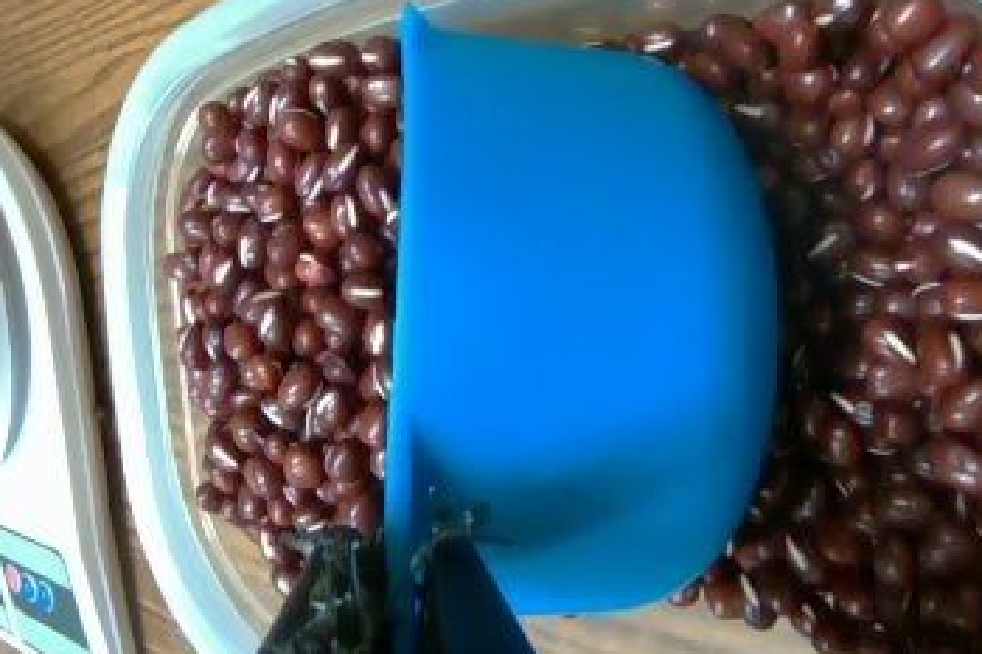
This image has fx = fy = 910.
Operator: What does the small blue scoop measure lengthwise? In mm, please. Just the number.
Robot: 67
